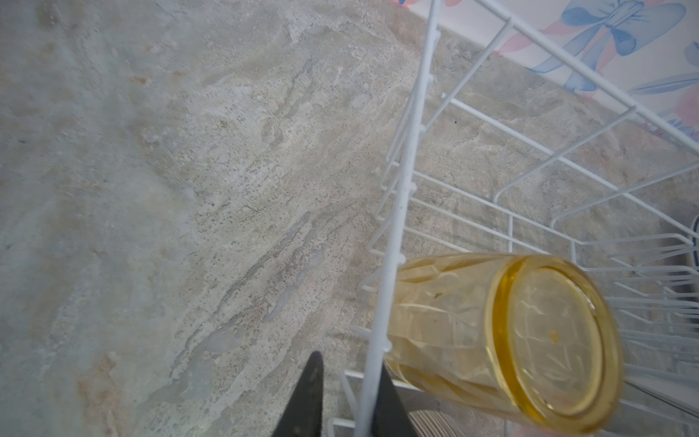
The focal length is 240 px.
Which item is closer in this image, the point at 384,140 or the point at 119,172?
the point at 119,172

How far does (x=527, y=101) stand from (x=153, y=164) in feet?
1.387

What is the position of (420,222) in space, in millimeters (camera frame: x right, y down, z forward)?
(71, -1, 228)

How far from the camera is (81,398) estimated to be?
0.439ft

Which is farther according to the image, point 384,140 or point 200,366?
point 384,140

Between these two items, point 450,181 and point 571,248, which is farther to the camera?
point 571,248

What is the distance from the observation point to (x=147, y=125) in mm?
177

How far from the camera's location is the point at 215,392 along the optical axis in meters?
0.152

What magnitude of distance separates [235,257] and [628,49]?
0.559 meters

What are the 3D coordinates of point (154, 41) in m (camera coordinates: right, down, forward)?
(-0.150, -0.136, 0.194)

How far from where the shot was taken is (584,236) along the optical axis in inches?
11.58

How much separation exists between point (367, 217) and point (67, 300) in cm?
20.0

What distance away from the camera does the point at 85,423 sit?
0.132 meters

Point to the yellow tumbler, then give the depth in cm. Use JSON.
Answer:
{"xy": [502, 337], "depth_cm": 8.4}

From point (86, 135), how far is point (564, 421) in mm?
286

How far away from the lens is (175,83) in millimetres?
191

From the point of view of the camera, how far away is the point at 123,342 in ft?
0.475

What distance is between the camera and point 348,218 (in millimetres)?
207
